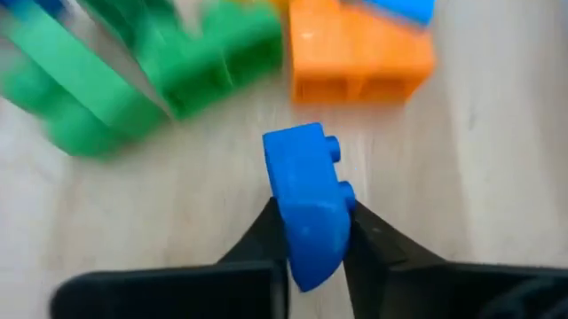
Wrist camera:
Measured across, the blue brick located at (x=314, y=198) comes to 2.4 cm.
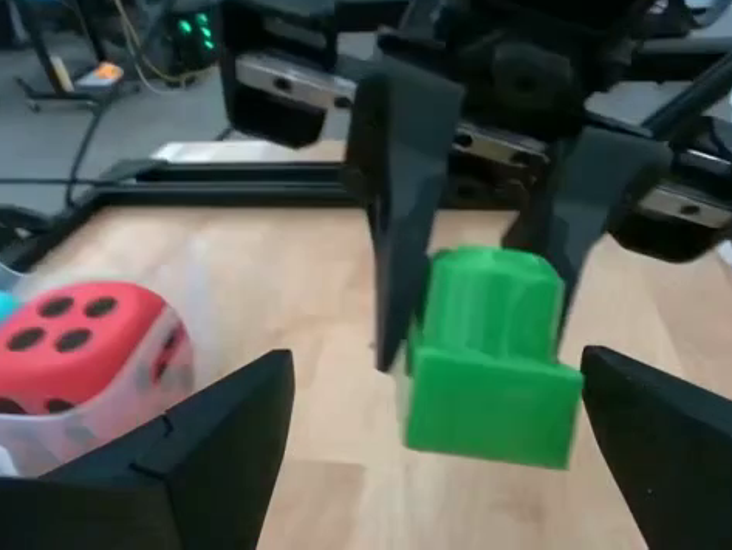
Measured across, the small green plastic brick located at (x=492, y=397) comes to 3.3 cm.
